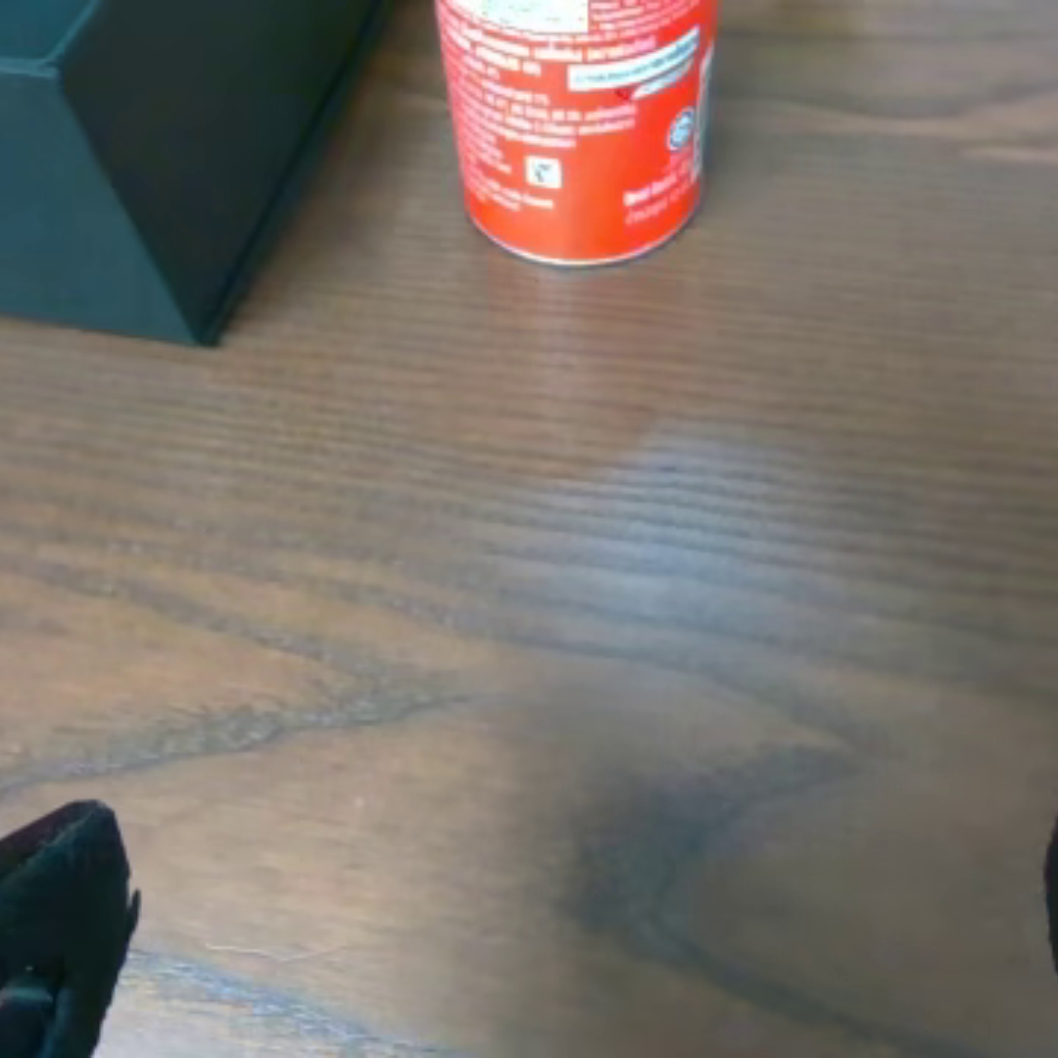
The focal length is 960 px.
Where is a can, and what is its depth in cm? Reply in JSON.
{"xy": [577, 74], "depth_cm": 20.3}
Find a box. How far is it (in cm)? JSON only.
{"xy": [30, 160], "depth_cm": 19.2}
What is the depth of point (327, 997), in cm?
16.7
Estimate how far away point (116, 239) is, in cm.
20.9
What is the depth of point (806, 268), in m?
0.249
